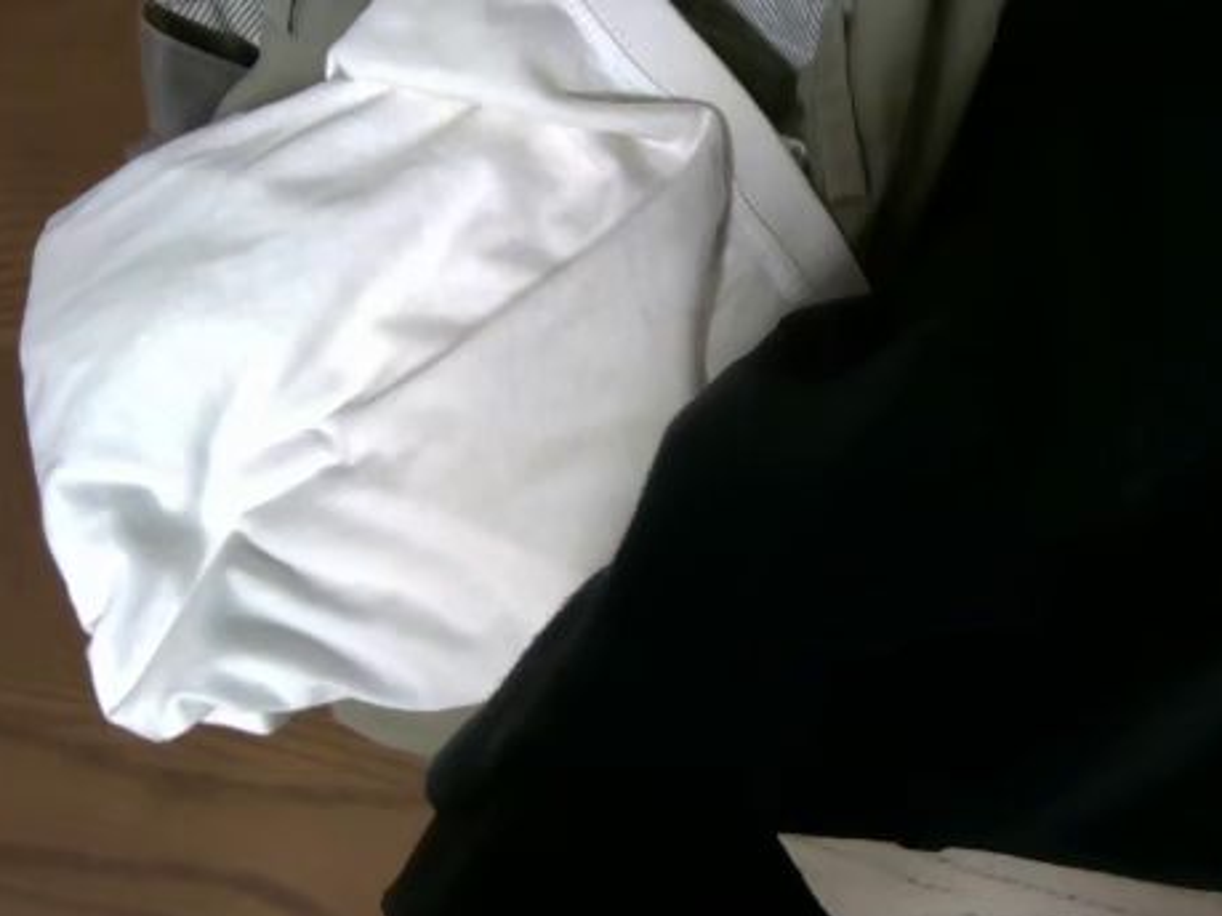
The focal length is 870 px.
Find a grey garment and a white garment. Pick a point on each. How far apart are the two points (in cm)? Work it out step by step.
Grey garment: pixel (283, 78), depth ≈ 25.5 cm
White garment: pixel (395, 302), depth ≈ 23.4 cm
Offset in the image plane ≈ 8.2 cm
Depth offset = 25.5 - 23.4 = 2.1 cm
Distance = √(offset in the image plane² + depth offset²) = √(8.2² + 2.1²) = 8.5 cm
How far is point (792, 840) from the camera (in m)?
0.298
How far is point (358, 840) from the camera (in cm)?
35.6
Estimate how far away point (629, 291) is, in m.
0.207
